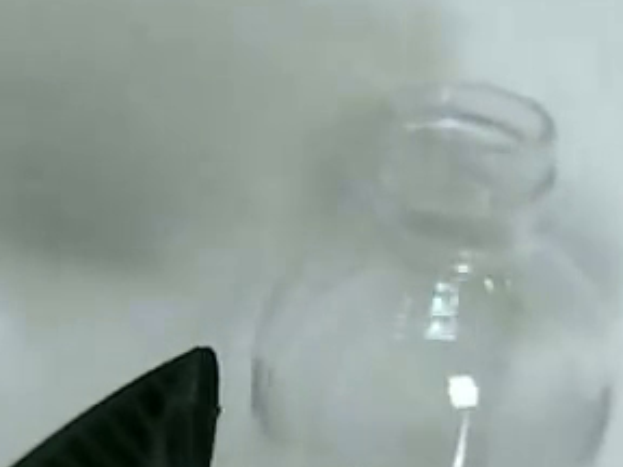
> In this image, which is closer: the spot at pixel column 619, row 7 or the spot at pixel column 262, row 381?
The spot at pixel column 619, row 7
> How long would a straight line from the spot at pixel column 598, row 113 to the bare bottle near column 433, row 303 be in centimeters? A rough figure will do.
3 centimeters
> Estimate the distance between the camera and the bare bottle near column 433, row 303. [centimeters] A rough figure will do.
14 centimeters
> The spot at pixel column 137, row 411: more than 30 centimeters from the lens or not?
No
